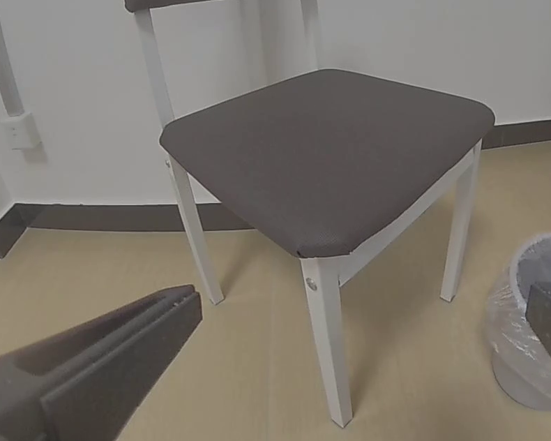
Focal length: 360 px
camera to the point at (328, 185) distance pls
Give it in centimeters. about 35.8 centimeters
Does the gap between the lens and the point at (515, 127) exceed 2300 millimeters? no
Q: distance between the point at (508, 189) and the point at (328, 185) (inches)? about 34.1 inches
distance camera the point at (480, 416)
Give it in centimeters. about 53.4 centimeters
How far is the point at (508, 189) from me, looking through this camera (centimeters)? about 94.3 centimeters
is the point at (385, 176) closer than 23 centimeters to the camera no
